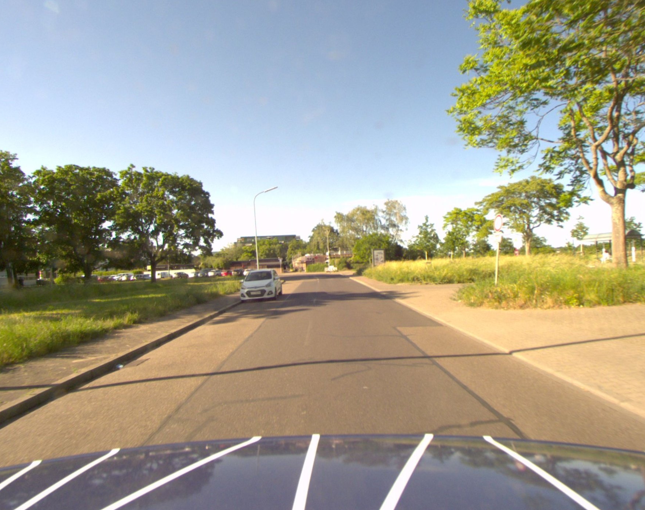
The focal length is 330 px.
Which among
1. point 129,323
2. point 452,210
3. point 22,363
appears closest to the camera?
point 22,363

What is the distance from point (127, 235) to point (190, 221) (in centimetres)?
1185

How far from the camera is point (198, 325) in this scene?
1014 cm

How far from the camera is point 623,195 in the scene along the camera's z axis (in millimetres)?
11444

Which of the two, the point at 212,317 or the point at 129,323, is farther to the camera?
the point at 212,317

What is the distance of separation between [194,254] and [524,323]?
36258 millimetres

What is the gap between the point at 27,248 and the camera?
36182 mm

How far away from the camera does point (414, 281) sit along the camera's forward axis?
21840mm

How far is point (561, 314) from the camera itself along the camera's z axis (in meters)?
8.74

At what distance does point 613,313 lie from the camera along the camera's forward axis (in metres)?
8.48

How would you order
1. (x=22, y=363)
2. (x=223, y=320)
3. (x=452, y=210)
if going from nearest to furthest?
(x=22, y=363) < (x=223, y=320) < (x=452, y=210)

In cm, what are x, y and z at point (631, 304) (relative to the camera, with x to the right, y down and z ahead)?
(817, 133, 895)

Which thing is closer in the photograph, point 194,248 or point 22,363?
point 22,363

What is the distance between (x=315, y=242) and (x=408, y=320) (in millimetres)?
56952

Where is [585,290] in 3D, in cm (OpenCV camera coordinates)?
(711, 99, 914)

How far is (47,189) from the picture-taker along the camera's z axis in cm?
3838

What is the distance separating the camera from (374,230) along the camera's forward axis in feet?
212

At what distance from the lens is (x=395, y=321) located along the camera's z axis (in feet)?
31.4

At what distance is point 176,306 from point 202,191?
1202 inches

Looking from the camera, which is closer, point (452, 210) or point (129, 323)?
point (129, 323)

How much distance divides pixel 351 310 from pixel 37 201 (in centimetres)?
4490

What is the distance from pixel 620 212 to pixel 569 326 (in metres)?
6.53

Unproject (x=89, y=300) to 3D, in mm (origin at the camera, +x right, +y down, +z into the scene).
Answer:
(-13482, 2627, 18950)
